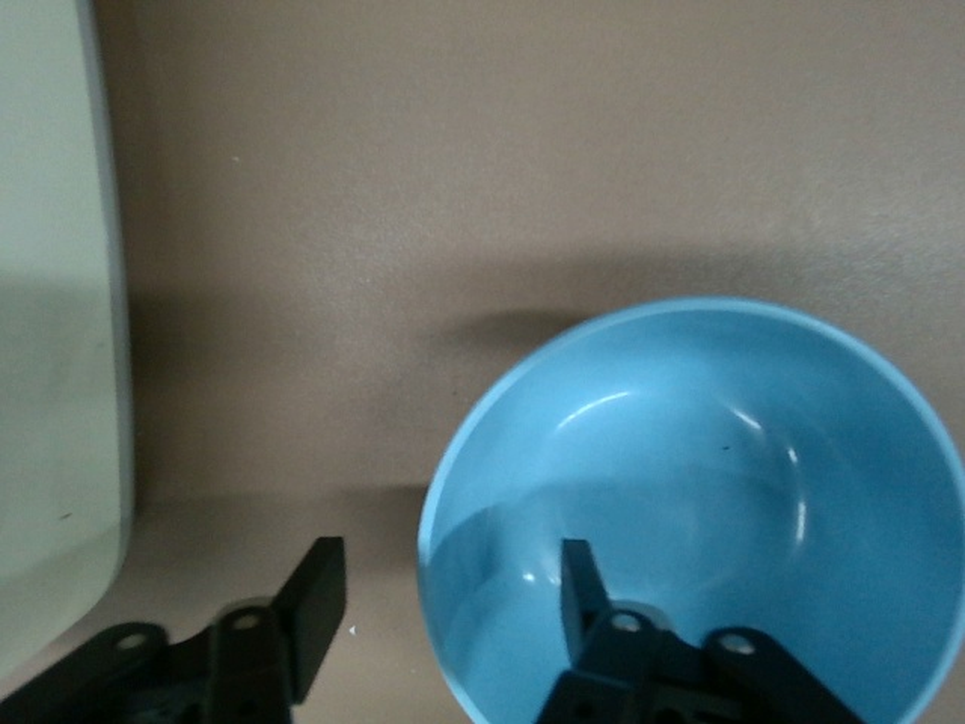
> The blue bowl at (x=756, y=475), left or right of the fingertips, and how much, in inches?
right: 3.6
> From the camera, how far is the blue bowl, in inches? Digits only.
7.0
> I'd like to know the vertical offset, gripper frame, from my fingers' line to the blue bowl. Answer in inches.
up: 1.1
